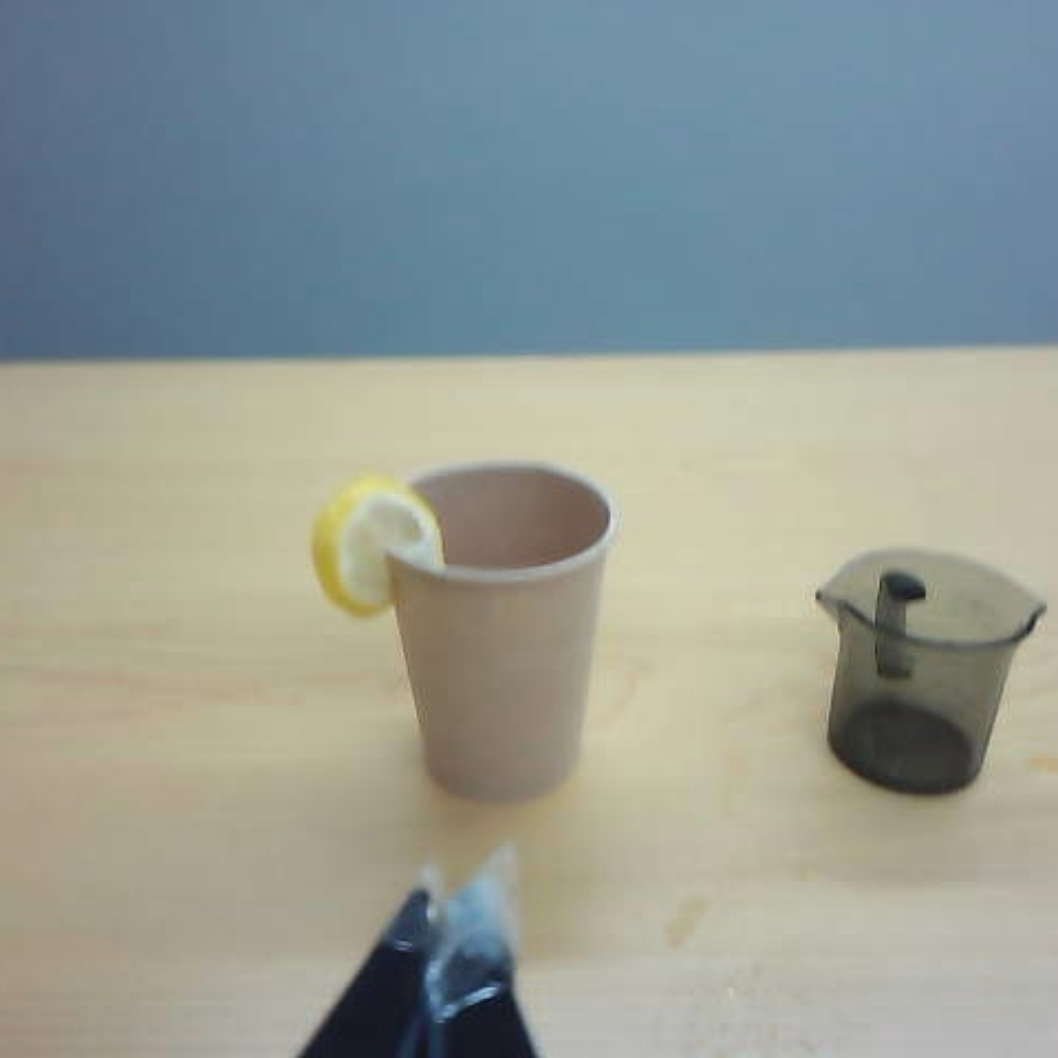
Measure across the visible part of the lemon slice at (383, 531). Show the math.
Physical span ≈ 4.0 cm
Opposite edges: (320, 582), (424, 500)
Apparent span = √((424 − 320)² + (582 − 500)²) = 132 px
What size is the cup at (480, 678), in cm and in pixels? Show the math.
Physical span ≈ 10.8 cm
Opposite edges: (462, 794), (515, 464)
Apparent span = √((515 − 462)² + (794 − 464)²) = 334 px
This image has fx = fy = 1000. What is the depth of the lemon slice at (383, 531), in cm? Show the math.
Distance = focal length × physical span / apparent span = 1000 × 4.0 / 132 = 30.3 cm
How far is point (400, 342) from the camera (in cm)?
70.6
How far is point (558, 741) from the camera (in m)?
0.317
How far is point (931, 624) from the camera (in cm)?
33.4
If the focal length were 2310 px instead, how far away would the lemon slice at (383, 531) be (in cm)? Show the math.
Distance = focal length × physical span / apparent span = 2310 × 4.0 / 132 = 70.0 cm
